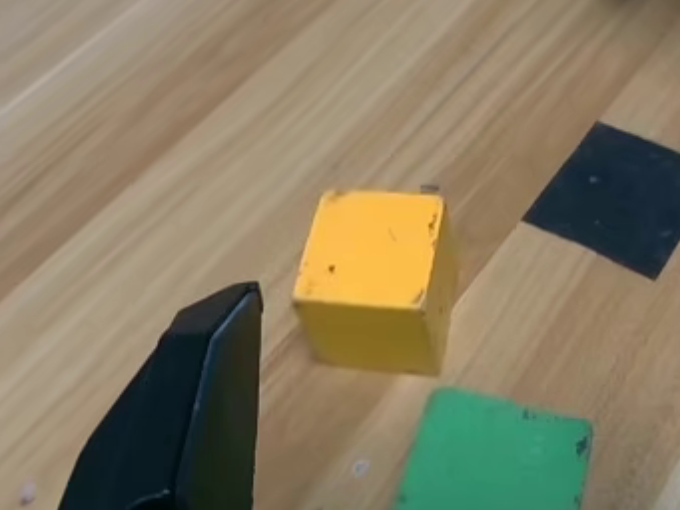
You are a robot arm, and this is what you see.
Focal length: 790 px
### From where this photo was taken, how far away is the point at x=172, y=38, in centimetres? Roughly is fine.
Around 35 cm.

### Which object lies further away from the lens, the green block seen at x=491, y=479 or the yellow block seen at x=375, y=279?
It would be the yellow block.

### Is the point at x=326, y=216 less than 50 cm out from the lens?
Yes.

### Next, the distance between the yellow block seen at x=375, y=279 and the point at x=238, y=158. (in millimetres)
Close to 107 mm.

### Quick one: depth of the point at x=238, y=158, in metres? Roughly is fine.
The depth is 0.30 m.

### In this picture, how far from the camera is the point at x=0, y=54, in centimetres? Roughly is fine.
Approximately 36 cm.

